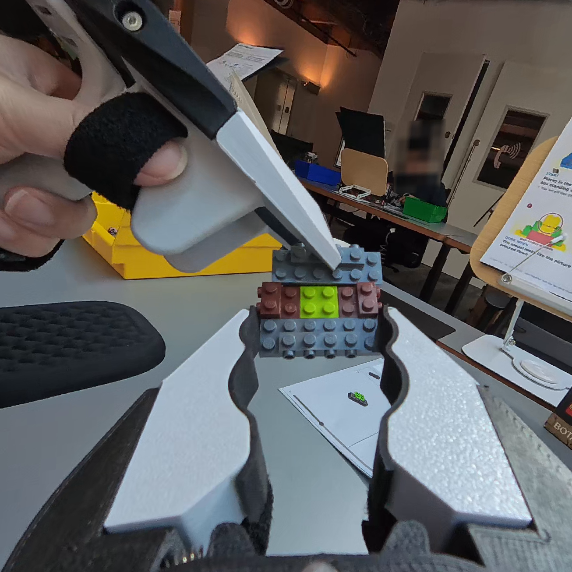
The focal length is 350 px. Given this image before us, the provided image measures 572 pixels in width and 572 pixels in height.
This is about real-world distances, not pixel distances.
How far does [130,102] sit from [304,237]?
7.2 centimetres

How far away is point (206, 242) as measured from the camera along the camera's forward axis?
17.4 cm

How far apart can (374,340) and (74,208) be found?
136 millimetres

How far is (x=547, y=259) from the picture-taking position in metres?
0.464

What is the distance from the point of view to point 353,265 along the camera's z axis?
15.1 centimetres

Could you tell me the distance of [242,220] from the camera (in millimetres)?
175

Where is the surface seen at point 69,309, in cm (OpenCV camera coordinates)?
(-21.6, 3.0, 38.6)

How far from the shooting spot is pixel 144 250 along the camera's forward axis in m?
0.512

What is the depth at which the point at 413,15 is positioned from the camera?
15.948 feet

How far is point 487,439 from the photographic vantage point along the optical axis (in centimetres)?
6.8

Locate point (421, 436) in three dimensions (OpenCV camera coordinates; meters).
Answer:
(0.030, 0.033, 0.070)

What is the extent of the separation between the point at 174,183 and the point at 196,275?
45.3 centimetres

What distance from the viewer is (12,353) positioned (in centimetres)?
30.8

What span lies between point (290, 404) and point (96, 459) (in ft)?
0.938

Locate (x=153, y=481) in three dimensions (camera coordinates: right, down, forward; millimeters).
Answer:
(-25, 38, 66)

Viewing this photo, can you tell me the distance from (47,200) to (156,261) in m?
0.386

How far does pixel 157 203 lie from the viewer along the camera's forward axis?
5.63 inches
